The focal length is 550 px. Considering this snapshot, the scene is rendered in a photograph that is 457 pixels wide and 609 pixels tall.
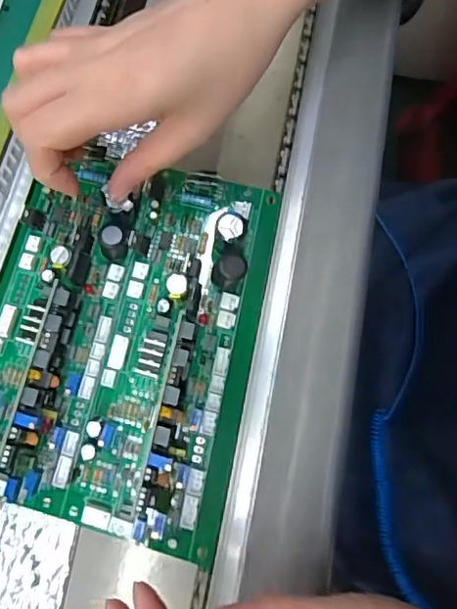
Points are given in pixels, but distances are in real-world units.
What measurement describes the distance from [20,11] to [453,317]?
35.0 cm

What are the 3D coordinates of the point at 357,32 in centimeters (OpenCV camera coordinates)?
(7.4, -15.6, 29.8)

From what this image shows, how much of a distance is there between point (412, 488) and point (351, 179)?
0.760 ft

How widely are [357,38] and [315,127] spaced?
0.193ft

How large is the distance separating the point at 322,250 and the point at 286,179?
0.048m

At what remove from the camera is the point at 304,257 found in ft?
0.928

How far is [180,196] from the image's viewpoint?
0.294 meters

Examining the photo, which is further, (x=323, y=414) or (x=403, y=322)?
(x=403, y=322)

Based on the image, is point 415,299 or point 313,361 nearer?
point 313,361

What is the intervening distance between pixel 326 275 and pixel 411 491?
8.25 inches

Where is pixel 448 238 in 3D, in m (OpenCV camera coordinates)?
(0.162, -0.056, 0.436)

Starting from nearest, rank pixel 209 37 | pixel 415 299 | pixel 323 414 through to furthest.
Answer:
1. pixel 209 37
2. pixel 323 414
3. pixel 415 299

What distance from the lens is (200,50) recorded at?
0.203 m

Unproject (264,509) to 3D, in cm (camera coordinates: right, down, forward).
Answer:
(1.3, 8.2, 26.6)

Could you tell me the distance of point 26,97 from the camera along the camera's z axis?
0.664ft

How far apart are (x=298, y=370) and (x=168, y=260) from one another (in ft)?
0.272

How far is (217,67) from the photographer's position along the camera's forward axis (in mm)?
208

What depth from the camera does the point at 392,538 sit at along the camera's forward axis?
418 millimetres

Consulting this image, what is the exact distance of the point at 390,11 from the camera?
0.297m

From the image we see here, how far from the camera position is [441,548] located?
416 mm

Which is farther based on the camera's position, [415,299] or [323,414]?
[415,299]

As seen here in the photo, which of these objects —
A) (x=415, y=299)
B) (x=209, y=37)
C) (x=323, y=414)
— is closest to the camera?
(x=209, y=37)

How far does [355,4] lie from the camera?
0.291 metres
